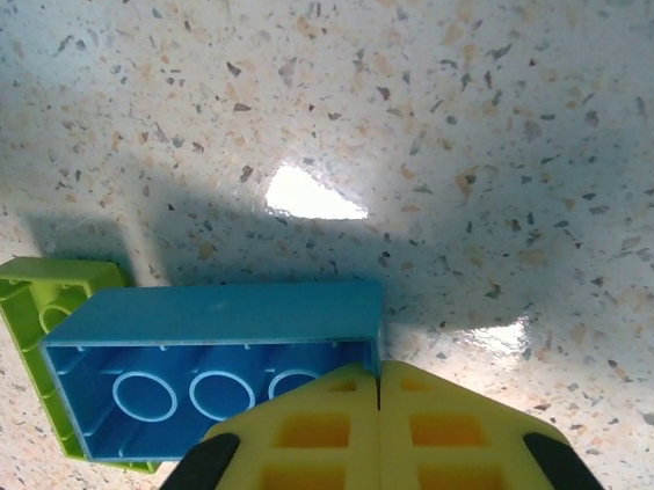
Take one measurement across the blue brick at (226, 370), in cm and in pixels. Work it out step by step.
Actual size ≈ 6.5 cm
Endpoints: (53, 379), (379, 363)
Apparent size = sqrt((379 - 53)^2 + (379 - 363)^2) = 326 px
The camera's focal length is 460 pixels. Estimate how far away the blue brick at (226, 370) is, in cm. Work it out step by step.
Distance from the camera = focal length * actual size / apparent size = 460 * 6.5 / 326 = 9.2 cm
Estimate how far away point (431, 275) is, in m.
0.10
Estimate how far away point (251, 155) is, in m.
0.10
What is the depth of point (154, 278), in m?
0.12
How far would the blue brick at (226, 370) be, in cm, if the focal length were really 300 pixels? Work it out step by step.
Distance from the camera = focal length * actual size / apparent size = 300 * 6.5 / 326 = 6.0 cm
